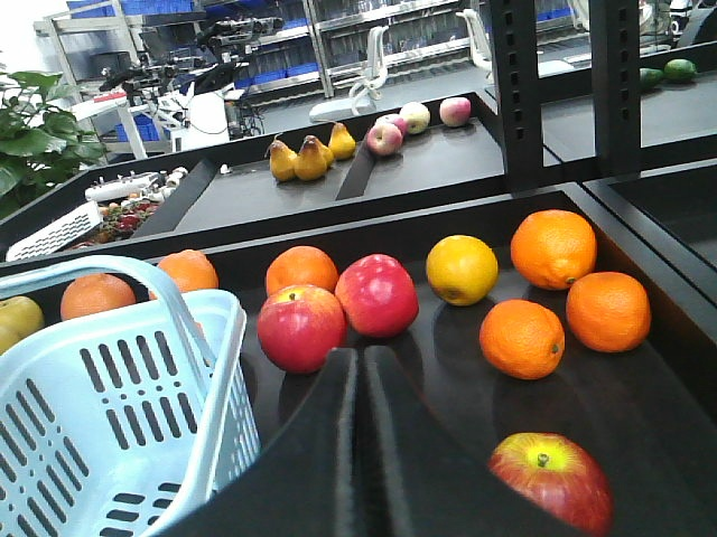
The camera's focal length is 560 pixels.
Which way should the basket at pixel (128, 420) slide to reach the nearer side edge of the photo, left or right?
left
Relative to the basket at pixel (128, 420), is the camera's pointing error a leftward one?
no
